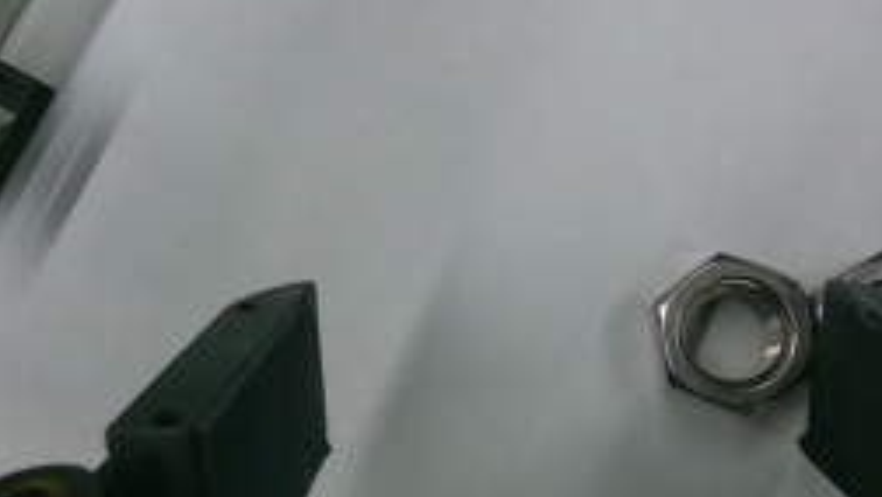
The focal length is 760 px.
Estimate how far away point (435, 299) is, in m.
0.12
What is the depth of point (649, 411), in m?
0.12
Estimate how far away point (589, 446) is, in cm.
11.7
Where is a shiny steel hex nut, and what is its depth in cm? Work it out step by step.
Pixel: (736, 281)
Edge pixels: (707, 400), (757, 266)
Size in the image = sqrt((757 - 707)^2 + (400 - 266)^2) = 143 px
True size: about 2.1 cm
Depth = focal length * true size / size in the image = 760 * 2.1 / 143 = 11.2 cm
